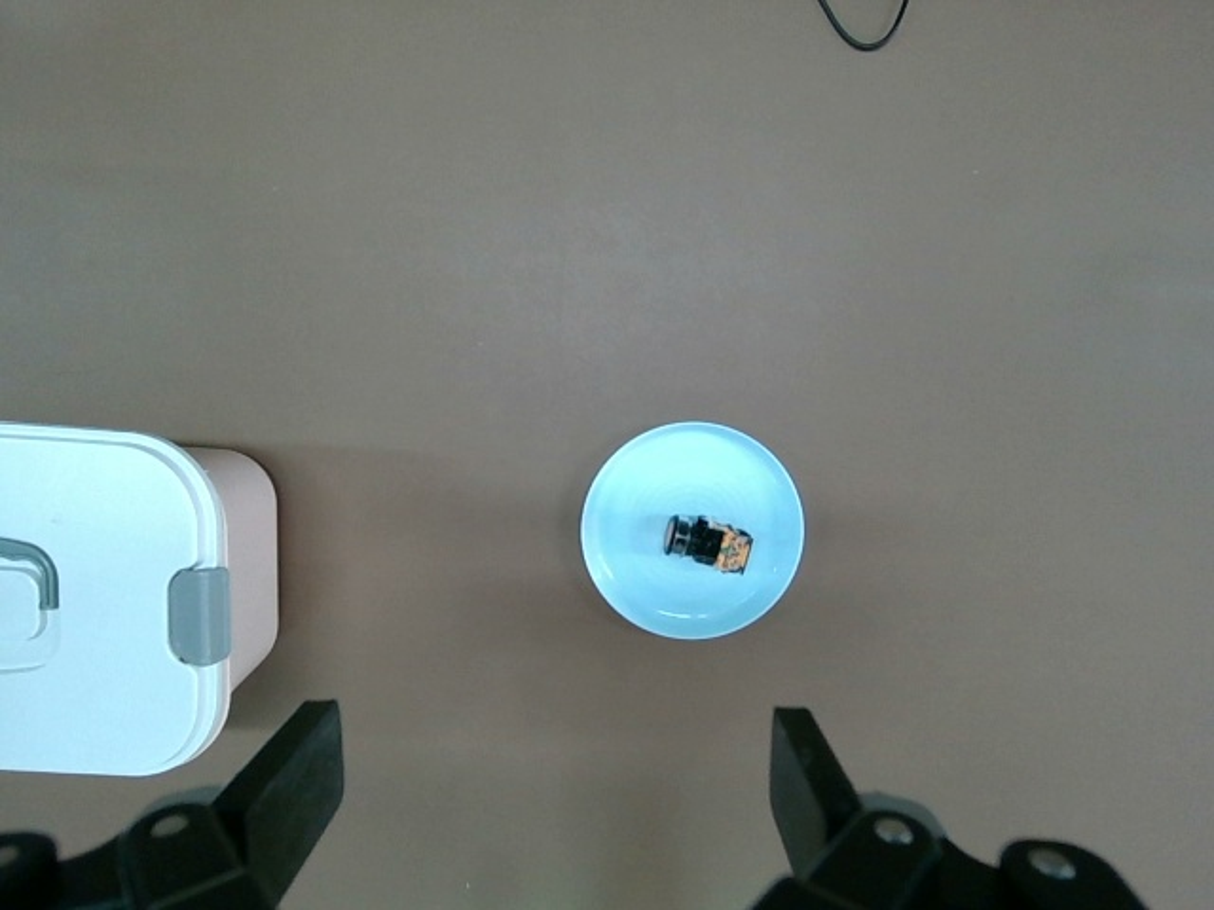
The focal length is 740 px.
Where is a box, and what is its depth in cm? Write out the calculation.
Pixel: (137, 539)
Opposite edges: (138, 435), (138, 774)
Size in pixels = 774 - 435 = 339 px
Physical size ≈ 23.4 cm
Depth = focal length · physical size / size in pixels = 740 · 23.4 / 339 = 51.1 cm
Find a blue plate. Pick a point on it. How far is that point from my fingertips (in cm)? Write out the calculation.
Where the fingertips would meet: at (563, 725), depth ≈ 16.4 cm
Blue plate: at (680, 469), depth ≈ 61.7 cm
Ahead = object depth - fingertip depth = 61.7 - 16.4 = 45.3 cm
Right of the fingertips ≈ 6.8 cm
Down from the fingertips ≈ -5.0 cm
Straight-line distance = √(ahead² + right² + down²) = √(45.3² + 6.8² + (-5.0)²) = 46.1 cm
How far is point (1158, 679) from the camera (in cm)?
63.0
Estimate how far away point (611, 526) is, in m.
0.62
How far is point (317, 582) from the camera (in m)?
0.64
